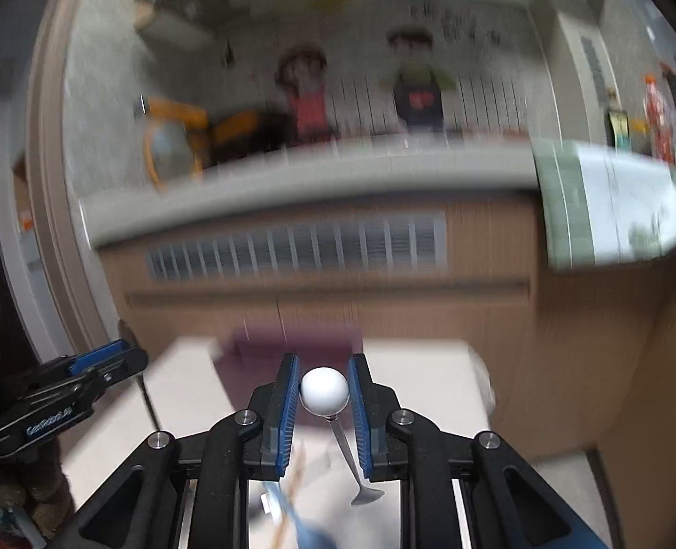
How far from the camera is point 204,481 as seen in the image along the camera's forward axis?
0.162ft

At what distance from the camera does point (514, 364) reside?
0.455 m

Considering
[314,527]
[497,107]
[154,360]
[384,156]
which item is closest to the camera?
[314,527]

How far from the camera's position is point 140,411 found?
1.209 ft

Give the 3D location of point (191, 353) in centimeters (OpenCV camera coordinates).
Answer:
(-30.8, 16.5, 53.9)

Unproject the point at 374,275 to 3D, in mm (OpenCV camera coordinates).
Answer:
(58, 2, 456)

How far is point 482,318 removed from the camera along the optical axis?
1.449 ft

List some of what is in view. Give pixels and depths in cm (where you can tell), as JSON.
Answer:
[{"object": "slatted vent", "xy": [298, 249], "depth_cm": 46.5}, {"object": "wall", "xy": [415, 87], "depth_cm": 80.0}, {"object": "blue spoon", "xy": [314, 540]}, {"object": "thin metal utensil", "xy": [349, 458]}, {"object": "pale wooden stick", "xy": [284, 523], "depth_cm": 20.8}]

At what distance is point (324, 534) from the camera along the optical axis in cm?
19.6

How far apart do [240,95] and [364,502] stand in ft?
3.972

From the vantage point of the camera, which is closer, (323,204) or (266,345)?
(266,345)

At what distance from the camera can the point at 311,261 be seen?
1.535ft

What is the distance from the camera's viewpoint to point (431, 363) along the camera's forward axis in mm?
434

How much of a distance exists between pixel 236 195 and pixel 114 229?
34.5 cm

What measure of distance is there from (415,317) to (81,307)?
0.755 meters

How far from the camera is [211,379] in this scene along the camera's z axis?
455 mm

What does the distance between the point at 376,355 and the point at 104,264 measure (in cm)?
70.1

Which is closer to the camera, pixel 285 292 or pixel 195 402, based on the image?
pixel 195 402
